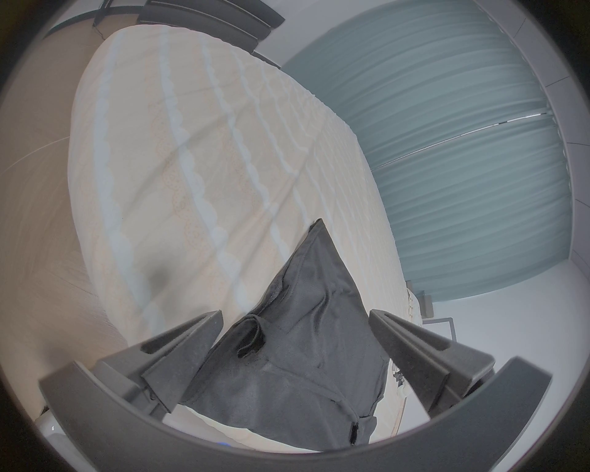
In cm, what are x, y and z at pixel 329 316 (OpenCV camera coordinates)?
(5.4, 12.3, 22.9)

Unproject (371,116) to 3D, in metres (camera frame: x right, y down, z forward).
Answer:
(0.706, -1.098, 1.165)

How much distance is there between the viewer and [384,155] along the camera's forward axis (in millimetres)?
1240

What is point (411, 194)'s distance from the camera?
123.8 centimetres

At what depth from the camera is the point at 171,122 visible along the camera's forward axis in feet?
0.37

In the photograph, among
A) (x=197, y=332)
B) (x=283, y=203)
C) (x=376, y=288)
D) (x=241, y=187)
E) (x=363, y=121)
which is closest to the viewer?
(x=197, y=332)

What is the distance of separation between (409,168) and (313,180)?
1.40 meters

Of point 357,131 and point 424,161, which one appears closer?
point 424,161

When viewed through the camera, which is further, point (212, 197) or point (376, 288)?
point (376, 288)

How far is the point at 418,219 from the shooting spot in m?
1.28

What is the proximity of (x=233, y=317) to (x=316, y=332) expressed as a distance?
124 mm

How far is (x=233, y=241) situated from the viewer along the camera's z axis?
0.15 meters

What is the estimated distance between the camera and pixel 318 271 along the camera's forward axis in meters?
0.23

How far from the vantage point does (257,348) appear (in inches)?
5.05

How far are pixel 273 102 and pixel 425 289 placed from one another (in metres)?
2.19

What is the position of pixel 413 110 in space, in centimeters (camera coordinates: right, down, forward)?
(103.2, -109.4, 94.4)

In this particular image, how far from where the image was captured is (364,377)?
0.29 m

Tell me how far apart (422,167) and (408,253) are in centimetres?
85.4

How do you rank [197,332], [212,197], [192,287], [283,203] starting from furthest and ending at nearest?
[283,203] → [212,197] → [192,287] → [197,332]

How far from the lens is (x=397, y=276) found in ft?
3.12

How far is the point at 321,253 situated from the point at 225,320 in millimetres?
168

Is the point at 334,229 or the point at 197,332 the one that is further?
the point at 334,229

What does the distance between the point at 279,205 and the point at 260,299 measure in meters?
0.12
